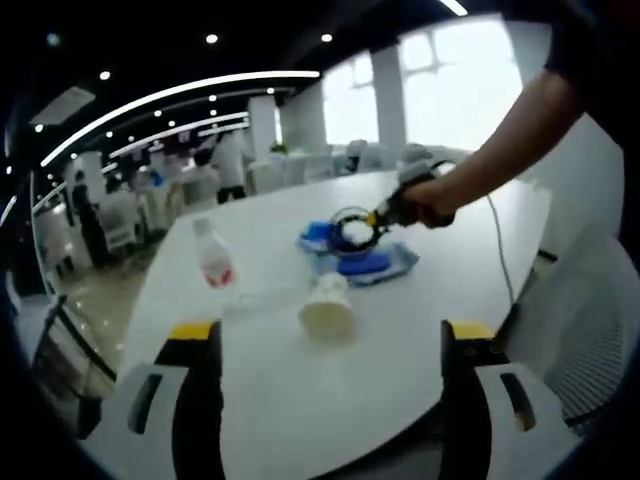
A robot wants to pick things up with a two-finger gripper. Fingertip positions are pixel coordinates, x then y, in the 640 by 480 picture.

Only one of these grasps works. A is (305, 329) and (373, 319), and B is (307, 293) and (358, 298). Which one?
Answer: B

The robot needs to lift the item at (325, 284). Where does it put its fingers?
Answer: [[305, 298], [356, 296]]

